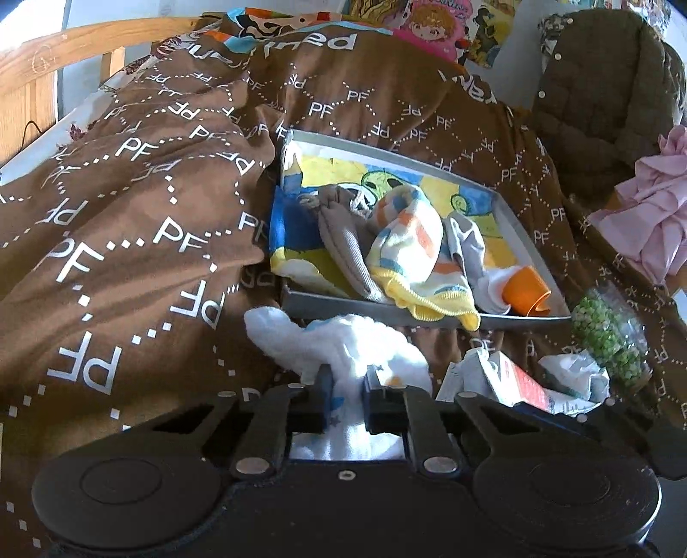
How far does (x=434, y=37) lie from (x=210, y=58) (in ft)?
2.335

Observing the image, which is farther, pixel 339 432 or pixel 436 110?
pixel 436 110

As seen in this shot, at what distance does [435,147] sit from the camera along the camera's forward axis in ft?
1.576

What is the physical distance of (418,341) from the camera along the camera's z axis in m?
0.272

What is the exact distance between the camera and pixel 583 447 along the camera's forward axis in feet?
0.181

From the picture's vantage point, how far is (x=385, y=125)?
0.448 meters

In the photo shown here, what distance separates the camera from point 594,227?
19.03 inches

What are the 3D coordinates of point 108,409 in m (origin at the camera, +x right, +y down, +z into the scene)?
(-0.100, 0.047, 0.101)

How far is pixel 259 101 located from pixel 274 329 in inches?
15.26

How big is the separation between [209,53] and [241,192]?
1.592 ft

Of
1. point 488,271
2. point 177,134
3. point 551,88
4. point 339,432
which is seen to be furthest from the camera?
point 551,88

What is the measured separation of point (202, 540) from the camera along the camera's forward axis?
0.038 metres

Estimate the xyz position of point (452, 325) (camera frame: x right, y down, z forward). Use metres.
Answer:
(0.099, 0.027, 0.293)

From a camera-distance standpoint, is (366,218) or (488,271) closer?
(366,218)

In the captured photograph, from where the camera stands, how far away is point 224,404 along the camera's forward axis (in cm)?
8.4

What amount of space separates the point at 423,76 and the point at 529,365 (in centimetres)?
53.1

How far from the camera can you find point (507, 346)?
30.9 centimetres

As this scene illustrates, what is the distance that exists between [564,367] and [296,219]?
0.982 feet

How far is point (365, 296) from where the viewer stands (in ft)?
0.697

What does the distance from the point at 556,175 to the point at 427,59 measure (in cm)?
41.1

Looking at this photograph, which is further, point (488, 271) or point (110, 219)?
point (488, 271)

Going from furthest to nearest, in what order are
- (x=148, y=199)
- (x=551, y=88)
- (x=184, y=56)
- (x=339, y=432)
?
(x=551, y=88), (x=184, y=56), (x=148, y=199), (x=339, y=432)

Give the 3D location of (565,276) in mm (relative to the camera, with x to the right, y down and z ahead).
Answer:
(323, -30, 399)
